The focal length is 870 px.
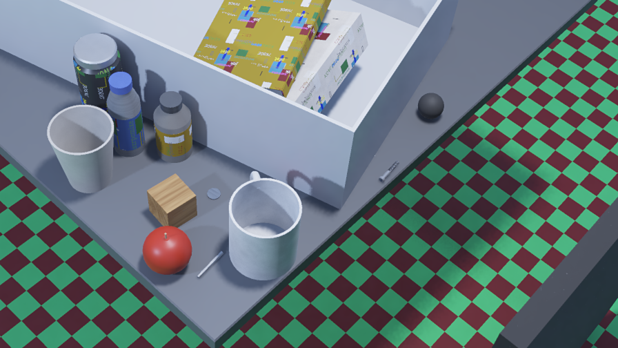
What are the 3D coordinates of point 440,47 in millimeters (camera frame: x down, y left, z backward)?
(-205, -213, -1408)

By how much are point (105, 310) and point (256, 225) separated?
984 millimetres

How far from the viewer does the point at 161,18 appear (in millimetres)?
1420

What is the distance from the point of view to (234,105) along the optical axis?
3.829 ft

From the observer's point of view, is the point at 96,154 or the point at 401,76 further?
the point at 401,76

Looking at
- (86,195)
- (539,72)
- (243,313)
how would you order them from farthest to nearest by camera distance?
(539,72) → (86,195) → (243,313)

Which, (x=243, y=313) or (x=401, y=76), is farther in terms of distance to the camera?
(x=401, y=76)

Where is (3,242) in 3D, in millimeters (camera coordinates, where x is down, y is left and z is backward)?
(169, 753, -2138)

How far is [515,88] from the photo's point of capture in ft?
8.46

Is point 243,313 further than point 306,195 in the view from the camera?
No

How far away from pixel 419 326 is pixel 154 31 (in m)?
1.04

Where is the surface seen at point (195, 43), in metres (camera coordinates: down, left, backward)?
(-0.208, 0.182, -1.391)

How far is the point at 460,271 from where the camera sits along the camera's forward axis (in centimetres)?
218.1

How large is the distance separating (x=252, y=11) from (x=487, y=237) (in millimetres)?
1190

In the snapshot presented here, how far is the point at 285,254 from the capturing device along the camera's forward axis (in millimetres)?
1109

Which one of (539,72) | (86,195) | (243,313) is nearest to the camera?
(243,313)

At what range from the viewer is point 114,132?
1211mm

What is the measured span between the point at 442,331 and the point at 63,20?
1.24m

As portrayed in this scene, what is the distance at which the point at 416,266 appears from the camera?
7.155ft

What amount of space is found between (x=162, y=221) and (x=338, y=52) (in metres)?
0.35

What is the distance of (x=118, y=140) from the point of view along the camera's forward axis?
1.22m

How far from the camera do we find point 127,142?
1222mm

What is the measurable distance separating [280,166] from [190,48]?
293 millimetres
